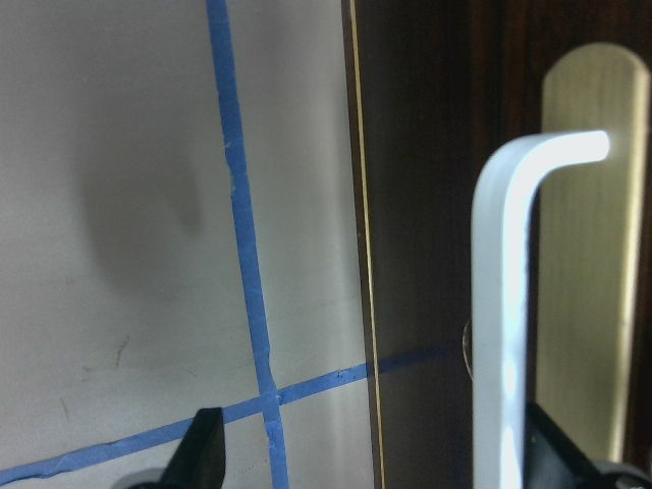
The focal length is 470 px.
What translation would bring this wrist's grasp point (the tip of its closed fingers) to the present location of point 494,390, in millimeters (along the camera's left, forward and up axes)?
(-32, -33, 19)

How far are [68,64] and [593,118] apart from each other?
20.5 cm

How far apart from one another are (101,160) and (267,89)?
0.09 m

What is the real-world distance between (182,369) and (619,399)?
0.660 ft

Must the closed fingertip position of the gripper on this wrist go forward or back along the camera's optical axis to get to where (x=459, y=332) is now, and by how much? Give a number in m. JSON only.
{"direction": "forward", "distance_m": 0.035}

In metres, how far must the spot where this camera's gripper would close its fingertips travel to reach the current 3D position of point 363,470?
0.17

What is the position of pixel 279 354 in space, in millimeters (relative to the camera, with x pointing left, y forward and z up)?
(28, 271, -62)

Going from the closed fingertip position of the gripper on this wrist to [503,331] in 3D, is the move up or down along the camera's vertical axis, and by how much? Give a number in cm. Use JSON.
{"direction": "up", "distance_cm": 3.6}

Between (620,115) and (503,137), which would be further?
(503,137)

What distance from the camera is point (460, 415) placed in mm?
206

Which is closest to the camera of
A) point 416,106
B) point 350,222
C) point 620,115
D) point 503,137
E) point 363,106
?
point 620,115

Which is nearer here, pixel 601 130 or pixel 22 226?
pixel 601 130

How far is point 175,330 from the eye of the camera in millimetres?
245

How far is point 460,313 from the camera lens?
193 mm

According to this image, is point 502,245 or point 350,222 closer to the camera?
point 502,245

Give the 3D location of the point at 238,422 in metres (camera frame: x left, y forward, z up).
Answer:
(0.051, 0.269, -0.100)

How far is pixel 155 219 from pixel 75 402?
3.90 inches

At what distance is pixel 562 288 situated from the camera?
5.25 inches

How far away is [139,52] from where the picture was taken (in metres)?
0.21

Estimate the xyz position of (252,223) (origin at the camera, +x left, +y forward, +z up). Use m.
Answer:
(0.040, 0.250, 0.012)

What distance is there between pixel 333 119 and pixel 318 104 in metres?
0.01

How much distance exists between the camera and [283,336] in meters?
0.27

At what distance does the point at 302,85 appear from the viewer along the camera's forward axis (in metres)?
0.25

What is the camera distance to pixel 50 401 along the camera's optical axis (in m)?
0.23

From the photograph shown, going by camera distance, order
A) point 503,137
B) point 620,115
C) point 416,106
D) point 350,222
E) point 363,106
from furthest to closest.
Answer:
point 350,222
point 363,106
point 416,106
point 503,137
point 620,115

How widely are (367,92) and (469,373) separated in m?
0.14

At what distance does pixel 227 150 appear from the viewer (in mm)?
238
